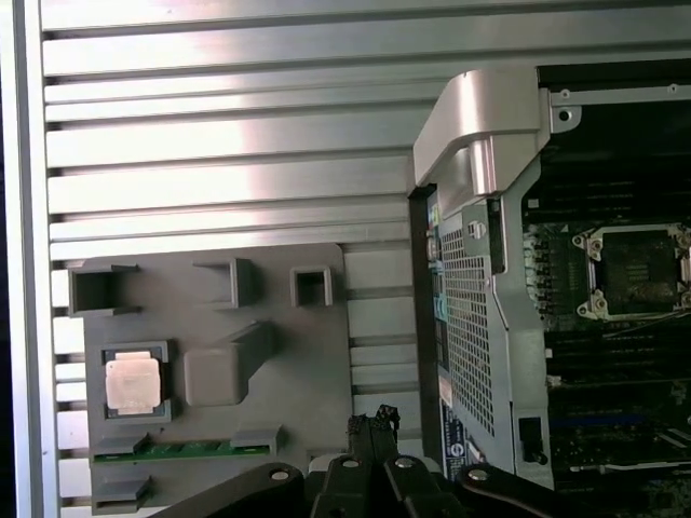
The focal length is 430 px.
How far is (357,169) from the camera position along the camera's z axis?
14.24 inches

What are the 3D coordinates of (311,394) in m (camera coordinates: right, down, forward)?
(-0.027, 0.107, 0.352)

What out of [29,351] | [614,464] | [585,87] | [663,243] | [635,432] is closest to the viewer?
[585,87]

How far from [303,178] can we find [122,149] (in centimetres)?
15.8

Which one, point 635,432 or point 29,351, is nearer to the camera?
point 635,432

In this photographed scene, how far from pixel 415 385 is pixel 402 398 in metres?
0.015

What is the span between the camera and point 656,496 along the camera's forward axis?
336mm

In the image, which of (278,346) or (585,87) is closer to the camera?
(585,87)

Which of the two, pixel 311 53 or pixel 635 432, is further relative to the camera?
pixel 311 53

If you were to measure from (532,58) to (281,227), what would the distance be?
0.258 meters

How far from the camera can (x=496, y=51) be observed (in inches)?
14.25

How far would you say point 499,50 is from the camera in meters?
0.362

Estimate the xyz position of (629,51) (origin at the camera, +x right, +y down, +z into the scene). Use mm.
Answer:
(243, -182, 360)

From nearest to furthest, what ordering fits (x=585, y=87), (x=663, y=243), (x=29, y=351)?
(x=585, y=87) → (x=663, y=243) → (x=29, y=351)

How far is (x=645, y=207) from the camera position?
340 mm

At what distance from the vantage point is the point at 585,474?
268mm

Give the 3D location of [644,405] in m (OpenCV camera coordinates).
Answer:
(0.239, 0.112, 0.337)

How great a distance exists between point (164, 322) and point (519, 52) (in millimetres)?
376

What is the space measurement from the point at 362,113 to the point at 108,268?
23.6 centimetres

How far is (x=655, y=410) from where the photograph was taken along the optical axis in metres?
0.337

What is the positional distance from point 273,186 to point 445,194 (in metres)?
0.147

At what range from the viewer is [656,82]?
0.631 feet

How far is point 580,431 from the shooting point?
0.313m
